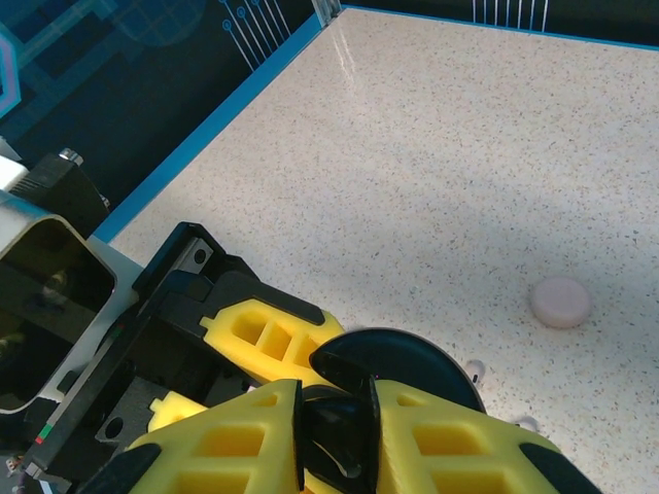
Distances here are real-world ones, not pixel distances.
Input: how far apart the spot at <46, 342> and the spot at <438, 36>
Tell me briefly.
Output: approx 69.7 cm
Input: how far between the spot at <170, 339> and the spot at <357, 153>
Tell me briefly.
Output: Looks like 46.3 cm.
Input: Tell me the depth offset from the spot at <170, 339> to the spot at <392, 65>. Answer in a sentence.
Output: My estimate is 49.7 cm.
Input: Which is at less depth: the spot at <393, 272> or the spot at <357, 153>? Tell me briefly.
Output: Looks like the spot at <393, 272>.
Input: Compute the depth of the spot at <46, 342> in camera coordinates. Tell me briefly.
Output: 9.8 cm or so.
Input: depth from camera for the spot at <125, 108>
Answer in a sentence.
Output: It's roughly 65.1 cm from the lens.
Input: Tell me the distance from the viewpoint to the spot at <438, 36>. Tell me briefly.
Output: Maybe 64.0 cm.
